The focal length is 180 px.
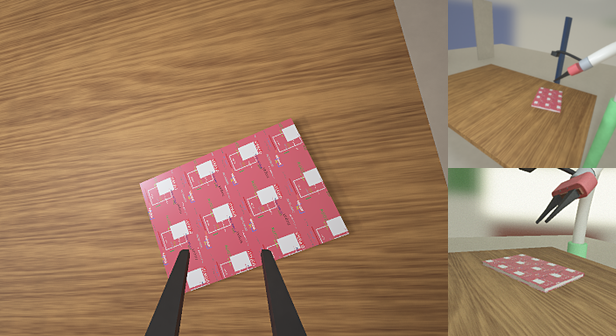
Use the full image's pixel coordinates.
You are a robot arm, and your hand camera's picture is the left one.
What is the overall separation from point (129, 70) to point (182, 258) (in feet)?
1.062

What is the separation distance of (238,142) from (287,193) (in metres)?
0.093

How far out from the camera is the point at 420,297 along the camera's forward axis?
8.11 inches

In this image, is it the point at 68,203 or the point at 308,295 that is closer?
the point at 308,295

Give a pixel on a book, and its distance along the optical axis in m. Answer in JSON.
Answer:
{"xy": [242, 206], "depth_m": 0.241}

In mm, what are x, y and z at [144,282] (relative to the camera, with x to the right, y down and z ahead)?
(-111, 159, 257)

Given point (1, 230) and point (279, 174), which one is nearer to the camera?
point (279, 174)

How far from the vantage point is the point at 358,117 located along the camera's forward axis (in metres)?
0.242

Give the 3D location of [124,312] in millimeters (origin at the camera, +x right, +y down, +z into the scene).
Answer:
(-138, 201, 255)

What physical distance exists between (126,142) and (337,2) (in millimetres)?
380

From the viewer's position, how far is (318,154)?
9.60 inches

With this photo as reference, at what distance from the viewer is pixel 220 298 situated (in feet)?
0.782

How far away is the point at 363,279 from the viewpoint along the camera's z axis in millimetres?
217

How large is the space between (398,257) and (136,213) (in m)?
0.341

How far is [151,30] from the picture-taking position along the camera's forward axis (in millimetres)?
314

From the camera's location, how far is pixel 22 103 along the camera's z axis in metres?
0.337

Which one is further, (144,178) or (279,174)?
(144,178)

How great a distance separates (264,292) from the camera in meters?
0.231
